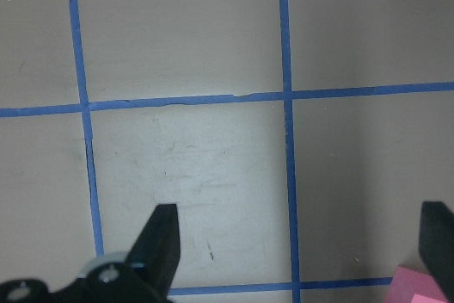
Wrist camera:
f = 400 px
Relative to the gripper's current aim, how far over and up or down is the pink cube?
13.9 centimeters right and 21.5 centimeters down, roughly.
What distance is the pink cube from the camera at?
Close to 43.3 centimeters.
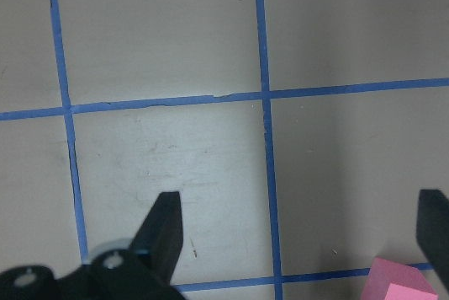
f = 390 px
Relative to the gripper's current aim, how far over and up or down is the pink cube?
12.3 centimeters right and 22.1 centimeters down, roughly.
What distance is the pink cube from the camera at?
Close to 44.3 centimeters.
